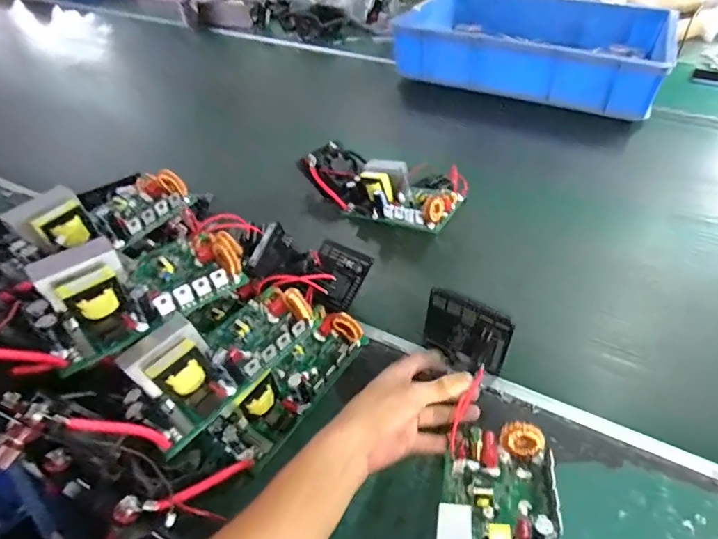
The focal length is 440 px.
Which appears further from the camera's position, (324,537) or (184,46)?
(184,46)

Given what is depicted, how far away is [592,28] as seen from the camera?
3.774ft

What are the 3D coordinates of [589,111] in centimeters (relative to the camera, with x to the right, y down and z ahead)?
(49.5, -34.0, 90.0)

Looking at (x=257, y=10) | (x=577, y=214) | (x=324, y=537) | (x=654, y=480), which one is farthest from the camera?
(x=577, y=214)

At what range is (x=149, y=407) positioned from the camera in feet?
1.382

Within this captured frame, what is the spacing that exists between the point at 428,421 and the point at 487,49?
82.6 cm

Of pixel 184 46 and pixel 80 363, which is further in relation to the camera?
pixel 184 46

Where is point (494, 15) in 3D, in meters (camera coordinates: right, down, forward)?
(0.393, -0.734, 1.242)

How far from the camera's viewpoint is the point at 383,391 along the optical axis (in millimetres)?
391

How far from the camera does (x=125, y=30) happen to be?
4.723ft

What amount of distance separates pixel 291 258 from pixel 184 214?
16.5 cm

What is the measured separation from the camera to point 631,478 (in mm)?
398

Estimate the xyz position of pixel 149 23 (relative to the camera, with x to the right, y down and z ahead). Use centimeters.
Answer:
(-63.6, -75.8, 143.9)

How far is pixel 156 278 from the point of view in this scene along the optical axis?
1.653 feet

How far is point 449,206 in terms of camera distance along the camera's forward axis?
2.096ft

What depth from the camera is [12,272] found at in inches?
21.35

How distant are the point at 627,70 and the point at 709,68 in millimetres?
460

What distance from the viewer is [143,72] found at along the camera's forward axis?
58.81 inches

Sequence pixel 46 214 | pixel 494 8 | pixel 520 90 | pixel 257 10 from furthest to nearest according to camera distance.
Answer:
pixel 257 10 > pixel 494 8 > pixel 520 90 > pixel 46 214

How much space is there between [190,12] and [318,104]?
47.1 centimetres

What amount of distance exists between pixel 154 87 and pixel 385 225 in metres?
1.215

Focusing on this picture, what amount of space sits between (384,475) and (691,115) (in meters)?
1.325

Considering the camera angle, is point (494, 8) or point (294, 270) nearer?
point (294, 270)
